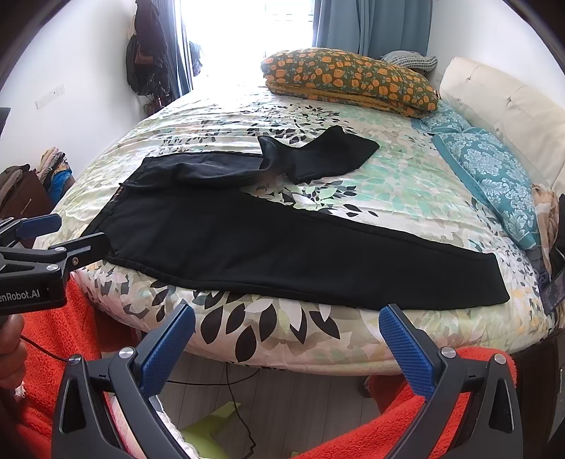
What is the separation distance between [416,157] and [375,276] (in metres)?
0.56

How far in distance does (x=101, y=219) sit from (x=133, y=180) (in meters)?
0.14

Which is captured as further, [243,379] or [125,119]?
[125,119]

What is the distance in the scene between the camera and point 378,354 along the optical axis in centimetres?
25.4

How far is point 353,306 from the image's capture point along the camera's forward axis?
0.29 m

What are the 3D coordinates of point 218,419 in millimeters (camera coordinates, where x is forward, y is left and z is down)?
(331, 144, 377)

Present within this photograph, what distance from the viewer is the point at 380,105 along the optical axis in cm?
90.9

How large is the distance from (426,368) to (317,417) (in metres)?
0.66

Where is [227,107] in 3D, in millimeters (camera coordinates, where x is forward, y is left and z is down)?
(849, 275, -635)

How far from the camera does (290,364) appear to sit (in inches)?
10.21

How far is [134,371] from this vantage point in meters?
0.06

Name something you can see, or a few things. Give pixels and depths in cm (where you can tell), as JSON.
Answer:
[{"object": "cream headboard", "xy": [512, 106]}, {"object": "cable", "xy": [239, 417]}, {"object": "teal pillow", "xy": [494, 170]}, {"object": "floral bed cover", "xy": [406, 184], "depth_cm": 50.4}, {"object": "folded orange-flowered blanket", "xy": [350, 78], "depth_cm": 79.8}]

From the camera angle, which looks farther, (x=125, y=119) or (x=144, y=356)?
(x=125, y=119)

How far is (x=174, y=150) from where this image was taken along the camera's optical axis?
22.88 inches

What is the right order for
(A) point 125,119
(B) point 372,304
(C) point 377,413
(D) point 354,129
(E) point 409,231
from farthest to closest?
1. (A) point 125,119
2. (D) point 354,129
3. (C) point 377,413
4. (E) point 409,231
5. (B) point 372,304

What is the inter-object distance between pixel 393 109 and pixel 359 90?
0.22 m

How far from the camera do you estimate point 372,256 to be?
0.34 m

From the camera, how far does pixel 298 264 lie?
327 mm
